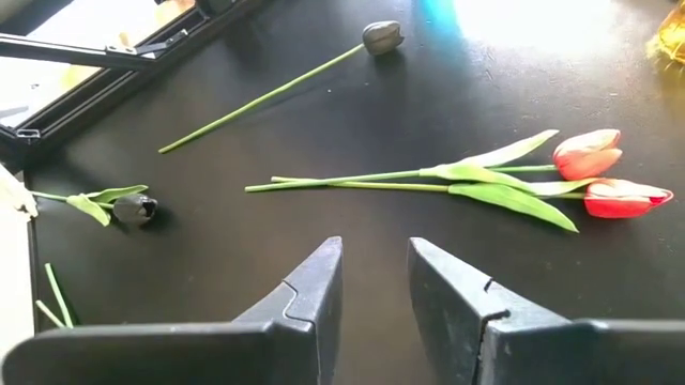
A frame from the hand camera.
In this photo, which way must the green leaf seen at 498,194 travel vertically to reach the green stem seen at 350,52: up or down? up
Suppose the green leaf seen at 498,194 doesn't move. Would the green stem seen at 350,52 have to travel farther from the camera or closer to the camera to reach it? closer
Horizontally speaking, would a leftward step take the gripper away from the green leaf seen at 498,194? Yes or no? yes
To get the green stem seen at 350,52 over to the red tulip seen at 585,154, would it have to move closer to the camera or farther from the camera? closer
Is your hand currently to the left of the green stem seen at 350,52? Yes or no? no
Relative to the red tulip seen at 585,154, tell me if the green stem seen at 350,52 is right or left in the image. left
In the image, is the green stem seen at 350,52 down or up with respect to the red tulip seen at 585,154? up
